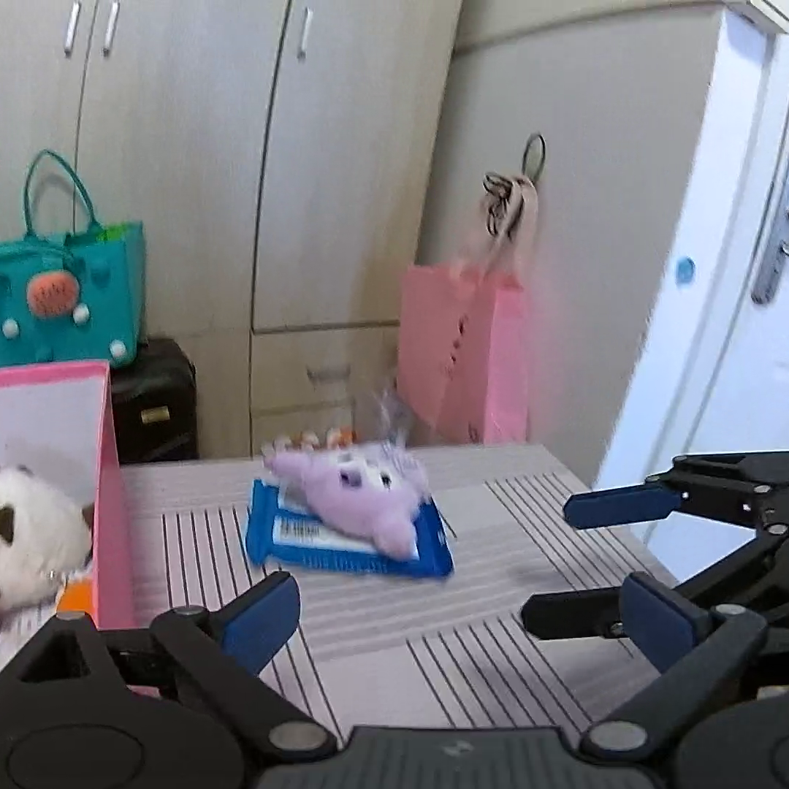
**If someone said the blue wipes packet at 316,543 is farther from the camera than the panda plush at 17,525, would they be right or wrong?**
right

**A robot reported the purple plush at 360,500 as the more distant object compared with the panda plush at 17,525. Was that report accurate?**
yes

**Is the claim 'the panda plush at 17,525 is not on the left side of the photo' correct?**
no

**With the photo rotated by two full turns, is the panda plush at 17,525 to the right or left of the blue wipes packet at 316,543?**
left

